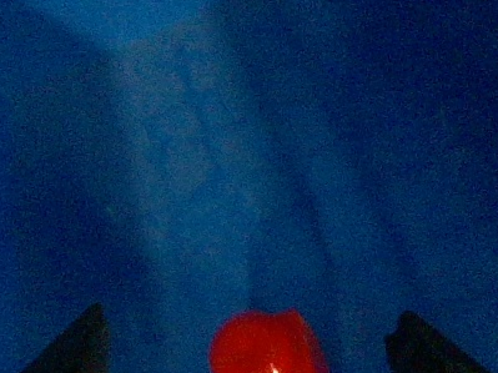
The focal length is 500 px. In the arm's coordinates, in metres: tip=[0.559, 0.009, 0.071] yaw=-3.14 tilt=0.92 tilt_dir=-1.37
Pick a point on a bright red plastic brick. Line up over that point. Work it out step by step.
Bright red plastic brick: pixel (271, 368)
Spot straight below the gripper: (282, 351)
Error right in the picture ≈ -0.003 m
Error up in the picture ≈ -0.005 m
Picture right, in the arm's axes = (cos(yaw), sin(yaw)) = (cos(-3.14), sin(-3.14)) = (-1.000, -0.002)
Picture up, in the arm's axes = (-sin(yaw), cos(yaw)) = (0.002, -1.000)
Move = error right × picture right + error up × picture up = -0.003 × (-1.000, -0.002) + (-0.005) × (0.002, -1.000) = (0.003, 0.005) m
Goal = tip + move = (0.559, 0.009) + (0.003, 0.005) = (0.562, 0.014) m
Distance to move = √(0.003² + 0.005²) = 0.006 m
Lined up to begin with (within 0.02 m)? 0.006 < 0.02, so yes
